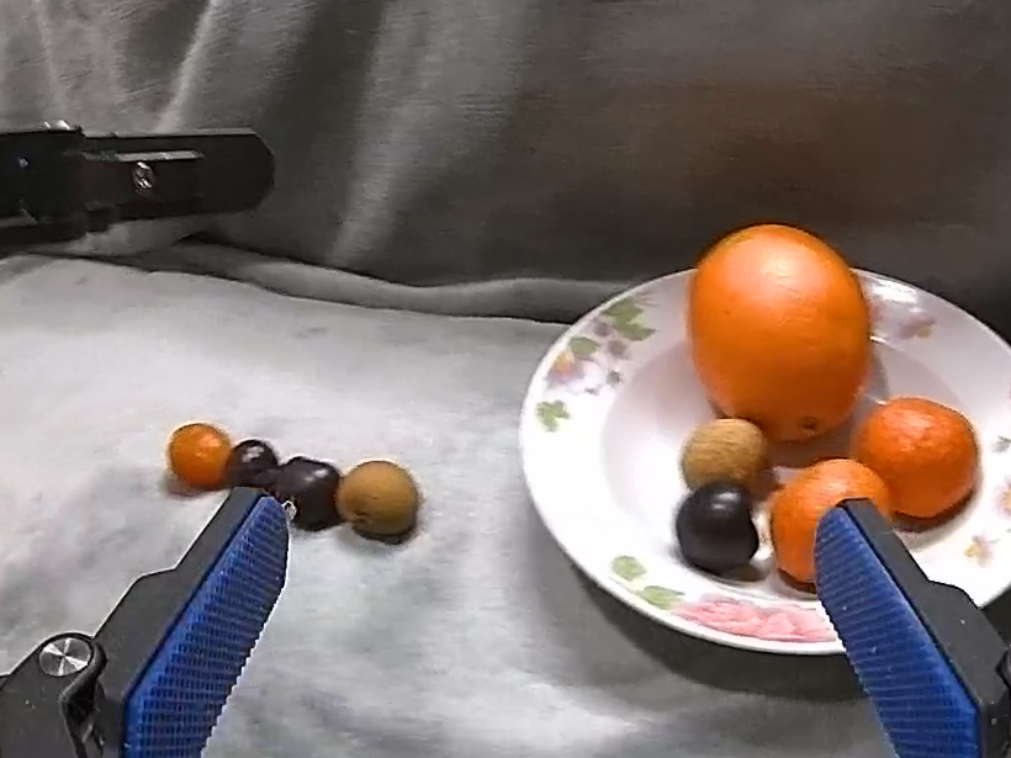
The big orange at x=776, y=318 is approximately six centimetres in width.
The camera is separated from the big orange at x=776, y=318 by twenty-three centimetres.
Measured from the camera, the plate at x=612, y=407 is twenty-six centimetres away.
